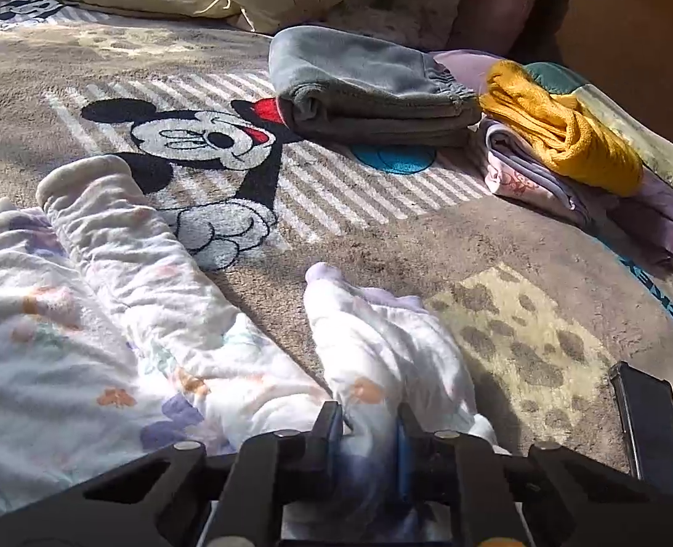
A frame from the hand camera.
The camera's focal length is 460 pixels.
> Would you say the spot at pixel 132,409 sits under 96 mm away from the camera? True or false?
false
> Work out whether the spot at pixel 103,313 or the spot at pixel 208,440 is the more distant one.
the spot at pixel 103,313
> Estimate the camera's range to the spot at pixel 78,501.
66 mm
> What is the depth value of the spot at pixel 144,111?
382 mm
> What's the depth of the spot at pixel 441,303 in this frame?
313 mm
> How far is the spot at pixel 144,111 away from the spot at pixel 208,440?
327 mm
